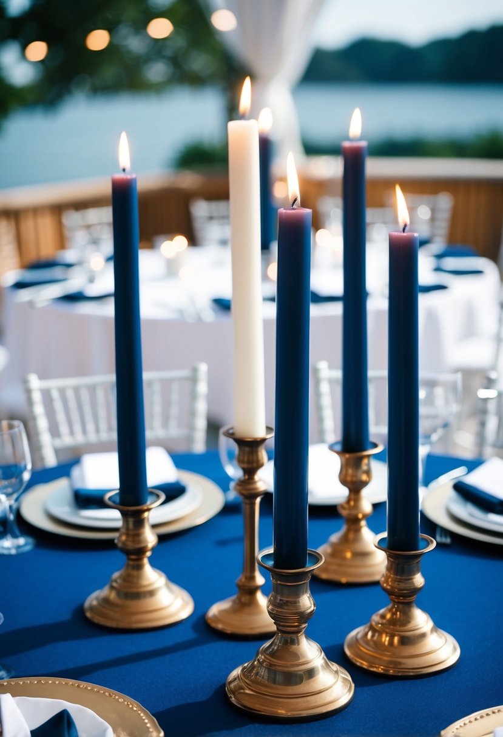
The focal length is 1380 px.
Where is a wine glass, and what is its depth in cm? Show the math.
Location: (437, 410)
Edges: (420, 485), (445, 374)
Span in the image = sqrt((445 - 420)^2 + (485 - 374)^2) = 114 px
Physical span: about 17.7 cm
Depth = focal length * physical span / span in the image = 1380 * 17.7 / 114 = 214.3 cm
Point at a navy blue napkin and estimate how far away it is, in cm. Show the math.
Location: (99, 494)
Edges: (75, 499), (185, 487)
Span in the image = sqrt((185 - 75)^2 + (499 - 487)^2) = 111 px
Physical span: about 16.3 cm
Depth = focal length * physical span / span in the image = 1380 * 16.3 / 111 = 202.6 cm
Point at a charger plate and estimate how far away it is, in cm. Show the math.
Location: (165, 528)
Edges: (22, 515), (222, 505)
Span in the image = sqrt((222 - 22)^2 + (515 - 505)^2) = 200 px
Physical span: about 29.8 cm
Depth = focal length * physical span / span in the image = 1380 * 29.8 / 200 = 205.6 cm
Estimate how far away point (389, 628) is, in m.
1.631
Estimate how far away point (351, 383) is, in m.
1.833
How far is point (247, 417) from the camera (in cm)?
166.4
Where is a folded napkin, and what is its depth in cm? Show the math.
Location: (107, 477)
Edges: (71, 481), (176, 471)
Span in the image = sqrt((176 - 71)^2 + (481 - 471)^2) = 105 px
Physical span: about 15.9 cm
Depth = focal length * physical span / span in the image = 1380 * 15.9 / 105 = 209.0 cm
